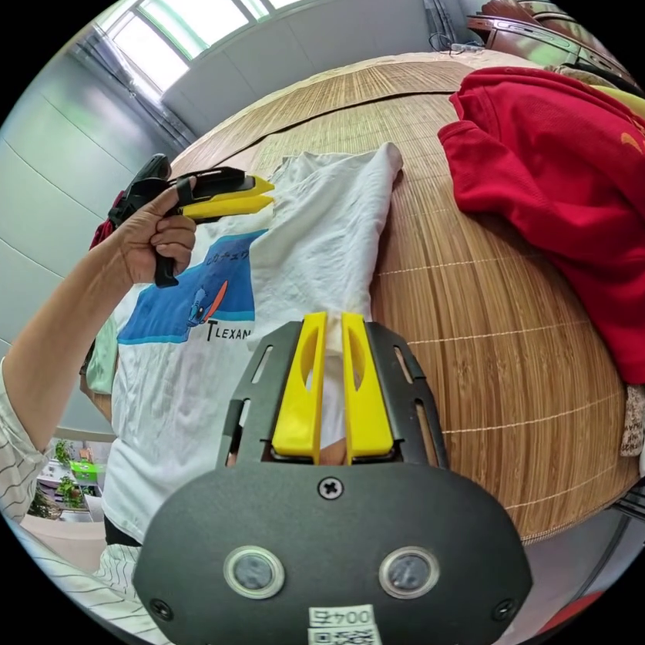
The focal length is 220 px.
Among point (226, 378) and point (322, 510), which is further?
point (226, 378)

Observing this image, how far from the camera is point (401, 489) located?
42 millimetres

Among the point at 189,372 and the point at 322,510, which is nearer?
the point at 322,510

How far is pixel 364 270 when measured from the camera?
205 millimetres

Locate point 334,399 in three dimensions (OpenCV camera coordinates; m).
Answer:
(0.011, 0.067, 0.182)

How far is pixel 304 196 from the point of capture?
0.310 metres

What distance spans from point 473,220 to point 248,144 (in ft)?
2.498

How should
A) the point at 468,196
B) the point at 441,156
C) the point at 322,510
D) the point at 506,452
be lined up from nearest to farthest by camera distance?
the point at 322,510 < the point at 506,452 < the point at 468,196 < the point at 441,156

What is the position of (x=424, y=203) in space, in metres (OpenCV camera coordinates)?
(0.135, -0.159, 0.242)

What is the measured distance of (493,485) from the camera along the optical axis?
11.8 centimetres

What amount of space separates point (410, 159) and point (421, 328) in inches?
11.49

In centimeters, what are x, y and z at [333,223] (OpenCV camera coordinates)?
(1.3, -12.8, 26.3)

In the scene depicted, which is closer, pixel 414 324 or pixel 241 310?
pixel 414 324

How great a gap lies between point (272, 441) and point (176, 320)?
1.315 ft

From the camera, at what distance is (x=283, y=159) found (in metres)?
0.389

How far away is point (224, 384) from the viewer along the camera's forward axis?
0.833 feet

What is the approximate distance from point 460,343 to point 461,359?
0.015 meters

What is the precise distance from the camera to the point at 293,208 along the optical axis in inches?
12.12

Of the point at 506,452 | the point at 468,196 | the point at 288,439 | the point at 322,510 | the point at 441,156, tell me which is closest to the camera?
the point at 322,510

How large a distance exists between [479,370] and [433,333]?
5.7 cm

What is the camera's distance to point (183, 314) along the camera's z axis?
0.354 meters

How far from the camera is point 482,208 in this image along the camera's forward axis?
18.6 cm

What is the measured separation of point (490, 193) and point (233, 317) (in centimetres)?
35.3
